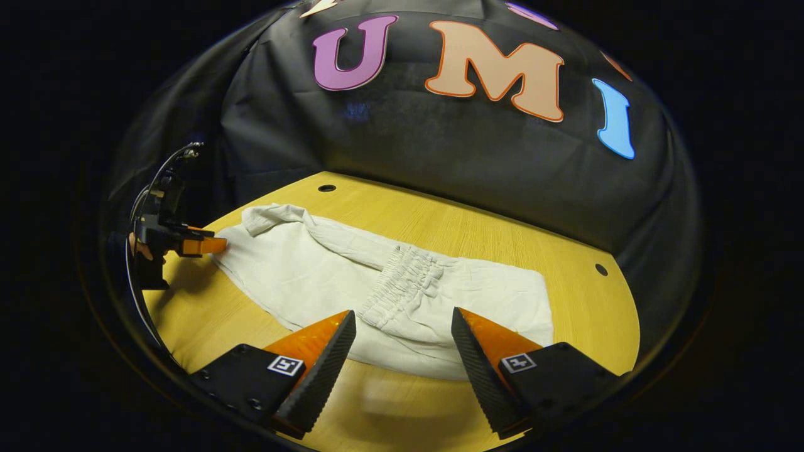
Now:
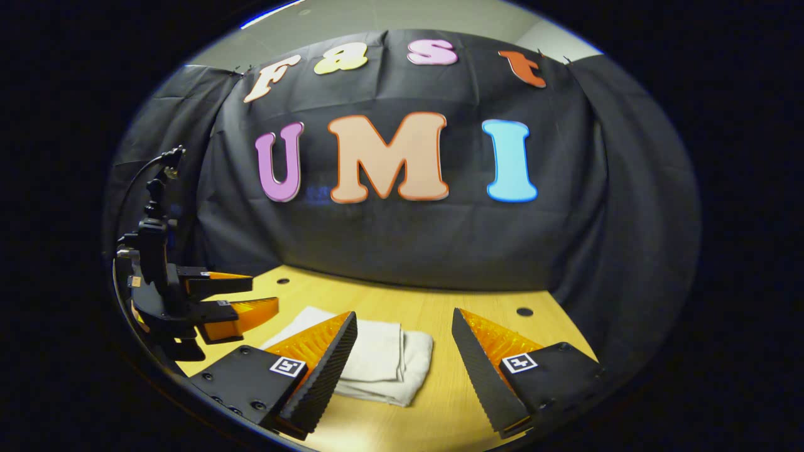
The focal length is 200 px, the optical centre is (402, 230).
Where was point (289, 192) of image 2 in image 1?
[362, 78]
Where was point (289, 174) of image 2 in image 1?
[366, 61]
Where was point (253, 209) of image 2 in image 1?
[298, 105]
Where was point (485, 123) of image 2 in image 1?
[594, 80]
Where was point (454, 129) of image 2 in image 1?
[570, 72]
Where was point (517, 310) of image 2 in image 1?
[596, 265]
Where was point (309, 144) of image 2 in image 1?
[398, 37]
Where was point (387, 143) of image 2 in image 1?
[504, 54]
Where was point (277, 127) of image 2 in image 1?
[351, 24]
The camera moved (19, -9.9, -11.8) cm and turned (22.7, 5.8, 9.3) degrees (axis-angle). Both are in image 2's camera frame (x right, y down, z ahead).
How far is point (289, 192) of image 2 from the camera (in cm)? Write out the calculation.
Same point in image 1: (362, 78)
Lens distortion: too large to triangulate
Depth by eye ~ 64.1 cm
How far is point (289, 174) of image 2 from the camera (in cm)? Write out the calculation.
Same point in image 1: (366, 61)
Lens distortion: too large to triangulate
Depth by eye ~ 62.0 cm
